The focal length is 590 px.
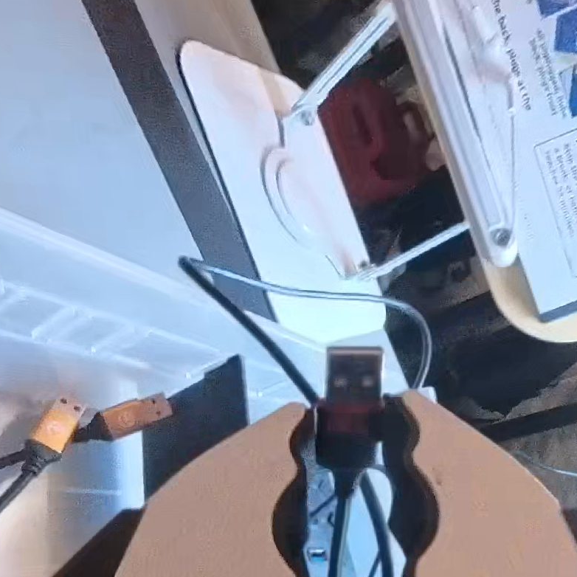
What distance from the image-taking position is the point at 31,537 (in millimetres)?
243

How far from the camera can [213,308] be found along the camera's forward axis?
237 millimetres

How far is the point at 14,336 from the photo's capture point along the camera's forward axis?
0.229 meters

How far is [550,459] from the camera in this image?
3.033 m

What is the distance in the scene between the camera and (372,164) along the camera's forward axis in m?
1.872
